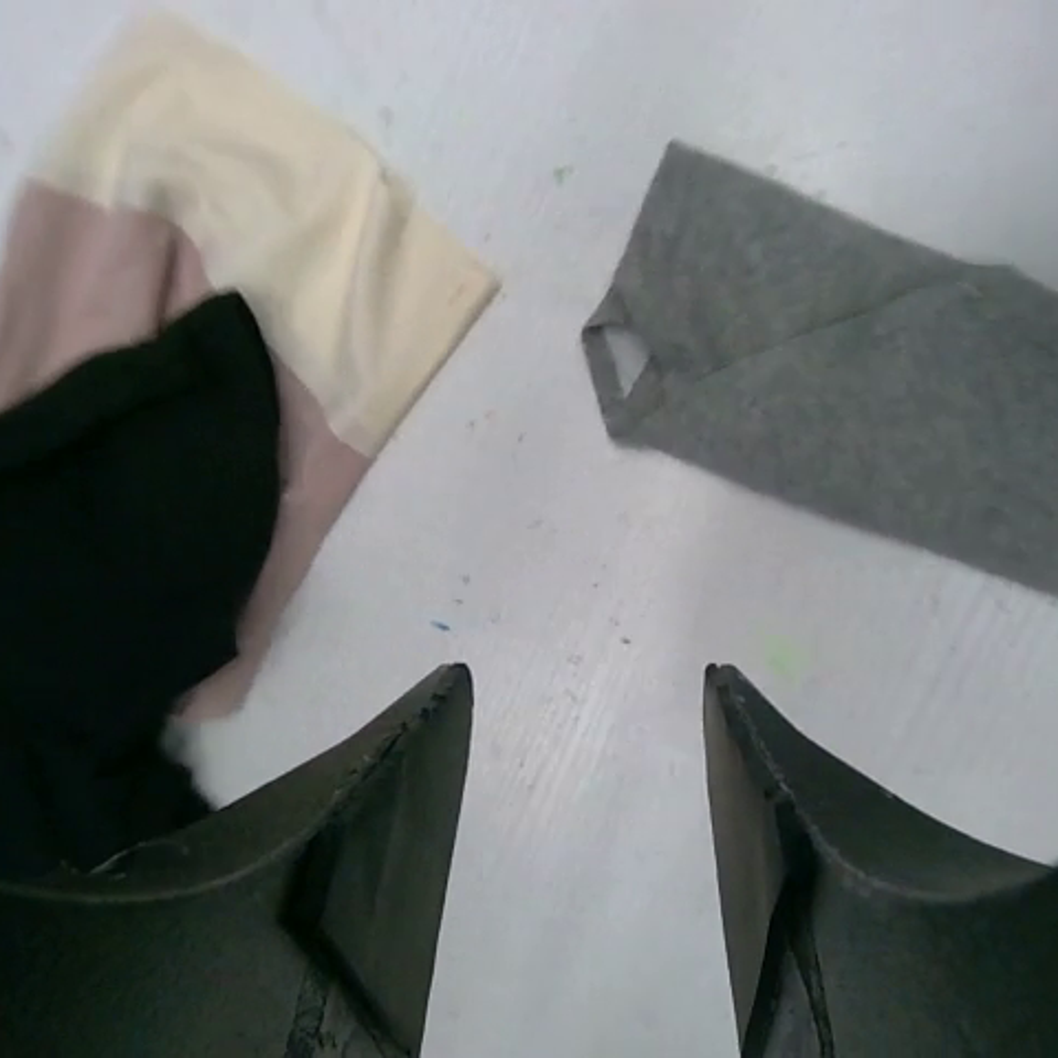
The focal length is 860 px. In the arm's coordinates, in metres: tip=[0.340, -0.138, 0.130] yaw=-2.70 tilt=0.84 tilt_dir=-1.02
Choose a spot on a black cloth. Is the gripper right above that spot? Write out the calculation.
Black cloth: pixel (98, 523)
Spot straight below the gripper: (651, 609)
Offset right in the picture ≈ -0.172 m
Offset up in the picture ≈ 0.026 m
Picture right, in the arm's axes = (cos(yaw), sin(yaw)) = (cos(-2.70), sin(-2.70)) = (-0.904, -0.427)
Picture up, in the arm's axes = (-sin(yaw), cos(yaw)) = (0.427, -0.904)
Move = offset right × picture right + offset up × picture up = -0.172 × (-0.904, -0.427) + 0.026 × (0.427, -0.904) = (0.167, 0.050) m
New position = tip + move = (0.340, -0.138) + (0.167, 0.050) = (0.507, -0.088) m
Length of the move = √(0.167² + 0.050²) = 0.174 m
Lined up (within 0.02 m)? 0.174 ≥ 0.02, so no
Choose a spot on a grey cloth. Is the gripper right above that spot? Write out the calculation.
Grey cloth: pixel (904, 391)
Spot straight below the gripper: (651, 609)
Offset right in the picture ≈ 0.078 m
Offset up in the picture ≈ 0.069 m
Picture right, in the arm's axes = (cos(yaw), sin(yaw)) = (cos(-2.70), sin(-2.70)) = (-0.904, -0.427)
Picture up, in the arm's axes = (-sin(yaw), cos(yaw)) = (0.427, -0.904)
Move = offset right × picture right + offset up × picture up = 0.078 × (-0.904, -0.427) + 0.069 × (0.427, -0.904) = (-0.041, -0.096) m
New position = tip + move = (0.340, -0.138) + (-0.041, -0.096) = (0.299, -0.234) m
Length of the move = √((-0.041)² + (-0.096)²) = 0.104 m
Lined up (within 0.02 m)? 0.104 ≥ 0.02, so no
